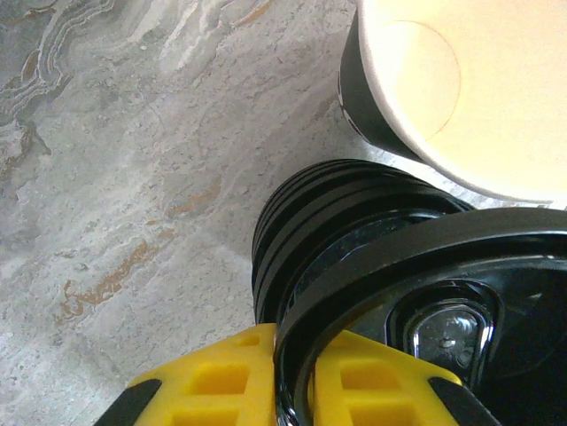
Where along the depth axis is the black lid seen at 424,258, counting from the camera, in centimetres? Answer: 5.8 cm
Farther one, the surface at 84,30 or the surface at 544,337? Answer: The surface at 84,30
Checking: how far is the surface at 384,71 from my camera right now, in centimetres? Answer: 7.3 cm
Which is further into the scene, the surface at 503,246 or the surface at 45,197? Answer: The surface at 45,197
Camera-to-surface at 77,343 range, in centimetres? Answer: 19.8 cm
